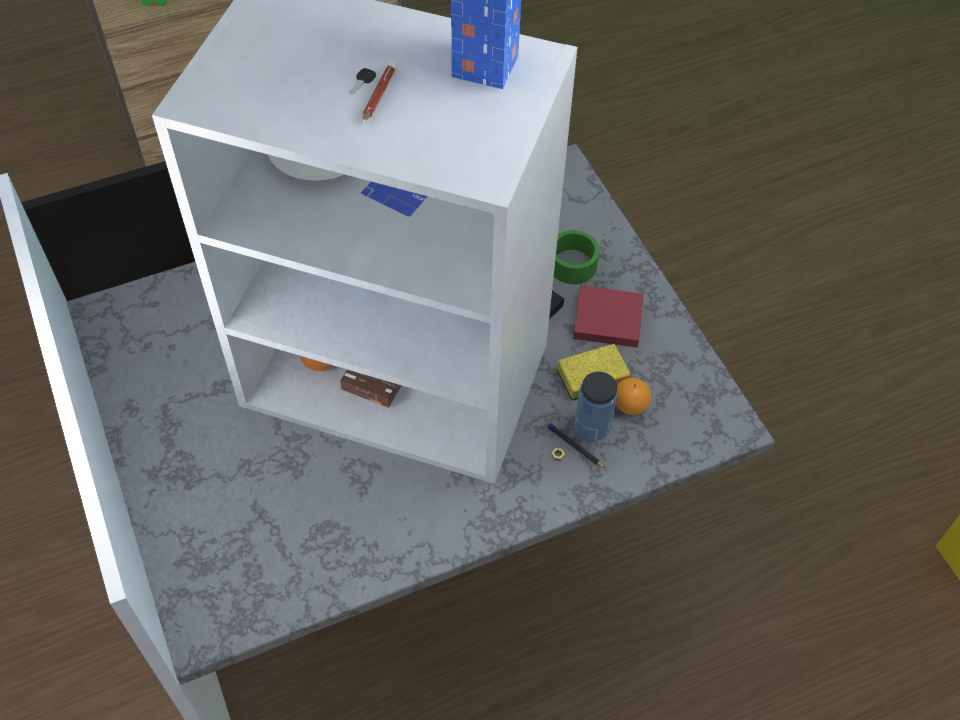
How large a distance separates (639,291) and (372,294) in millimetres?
568

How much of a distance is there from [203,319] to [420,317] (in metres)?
0.505

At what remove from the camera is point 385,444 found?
76.98 inches

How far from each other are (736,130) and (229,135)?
2.554 m

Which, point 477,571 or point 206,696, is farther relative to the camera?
point 477,571

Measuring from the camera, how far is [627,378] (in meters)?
2.032

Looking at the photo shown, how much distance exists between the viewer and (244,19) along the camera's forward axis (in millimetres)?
1554

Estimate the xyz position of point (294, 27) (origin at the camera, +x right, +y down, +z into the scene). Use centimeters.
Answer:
(-24.9, -44.6, 154.6)

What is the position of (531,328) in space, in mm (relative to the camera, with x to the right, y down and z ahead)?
(82, -50, 1848)

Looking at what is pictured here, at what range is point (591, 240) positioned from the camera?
7.138 ft

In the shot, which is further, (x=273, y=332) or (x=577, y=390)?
(x=577, y=390)

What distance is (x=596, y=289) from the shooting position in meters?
2.140

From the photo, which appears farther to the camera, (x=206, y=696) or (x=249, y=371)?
(x=206, y=696)

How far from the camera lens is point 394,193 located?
167.8 centimetres

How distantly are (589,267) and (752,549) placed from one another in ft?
3.481

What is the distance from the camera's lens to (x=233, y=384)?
1.956 m

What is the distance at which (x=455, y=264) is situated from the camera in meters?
1.605
